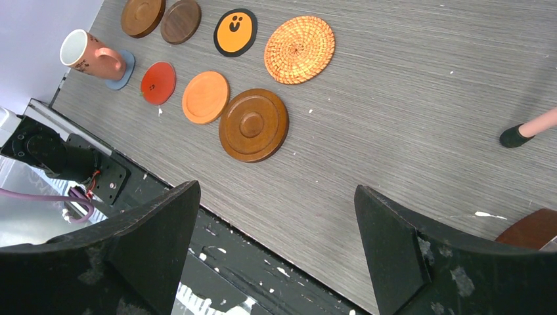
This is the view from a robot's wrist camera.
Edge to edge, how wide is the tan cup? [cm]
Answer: 6.2 cm
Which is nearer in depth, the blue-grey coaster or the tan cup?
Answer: the tan cup
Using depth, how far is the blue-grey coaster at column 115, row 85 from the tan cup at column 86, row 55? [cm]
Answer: 8.8 cm
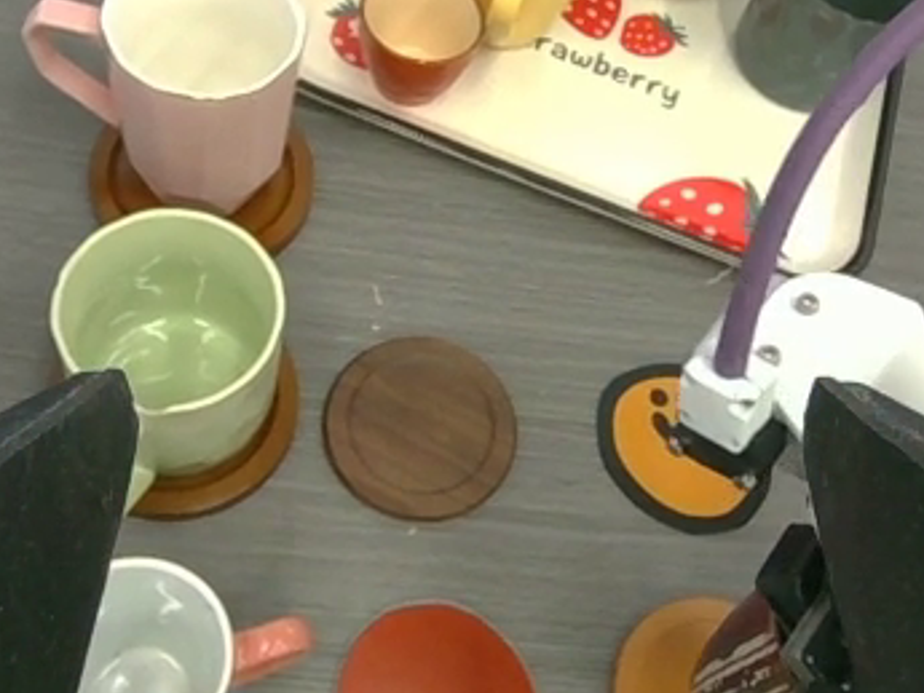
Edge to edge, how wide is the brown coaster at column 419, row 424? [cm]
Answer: 8.9 cm
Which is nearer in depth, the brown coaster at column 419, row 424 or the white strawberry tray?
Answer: the brown coaster
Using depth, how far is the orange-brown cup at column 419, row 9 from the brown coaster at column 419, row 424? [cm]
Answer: 21.3 cm
